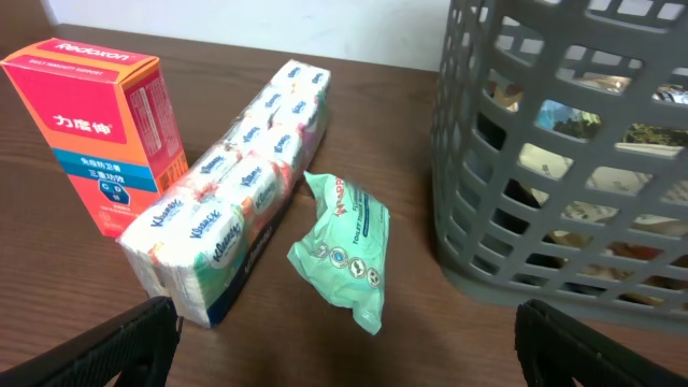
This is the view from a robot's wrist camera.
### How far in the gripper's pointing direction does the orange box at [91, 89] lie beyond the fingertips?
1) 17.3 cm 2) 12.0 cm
2

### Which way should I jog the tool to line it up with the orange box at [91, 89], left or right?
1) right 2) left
2

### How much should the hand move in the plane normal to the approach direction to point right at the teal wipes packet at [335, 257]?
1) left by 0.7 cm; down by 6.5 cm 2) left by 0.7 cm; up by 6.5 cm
1

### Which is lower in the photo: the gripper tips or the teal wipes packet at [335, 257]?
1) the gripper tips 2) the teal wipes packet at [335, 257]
1

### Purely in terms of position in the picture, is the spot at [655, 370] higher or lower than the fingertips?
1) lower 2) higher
1

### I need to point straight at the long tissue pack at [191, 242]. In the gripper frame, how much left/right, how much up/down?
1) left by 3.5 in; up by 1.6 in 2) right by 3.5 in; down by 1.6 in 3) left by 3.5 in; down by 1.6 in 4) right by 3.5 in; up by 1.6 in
3

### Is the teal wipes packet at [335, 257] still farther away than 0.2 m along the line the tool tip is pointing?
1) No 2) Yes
1

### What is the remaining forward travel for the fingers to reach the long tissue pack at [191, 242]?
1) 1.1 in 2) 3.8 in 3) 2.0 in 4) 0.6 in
2

